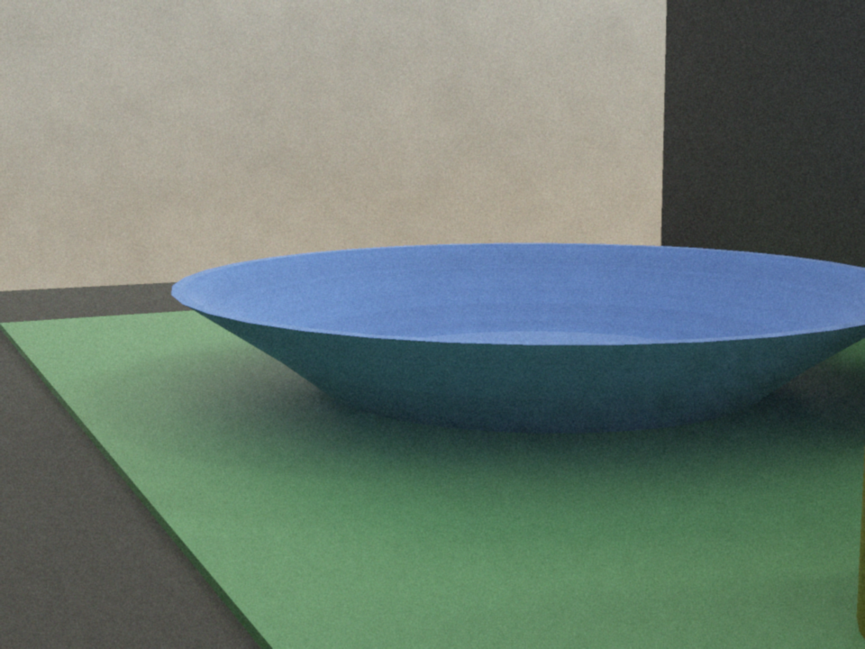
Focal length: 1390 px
(1) Depth of the plate at [539, 311] from the viewer?
Solution: Depth: 39.1 cm.
(2) Which one is farther, camera-wise: point [338, 319] or point [594, 22]?
Solution: I'd go with point [594, 22].
(3) farther from camera: point [674, 158] than point [525, 426]? (yes/no)
Solution: Yes
(4) From the camera's point of view, is point [281, 376] or point [545, 394] farther away?
Solution: Point [281, 376] is farther.
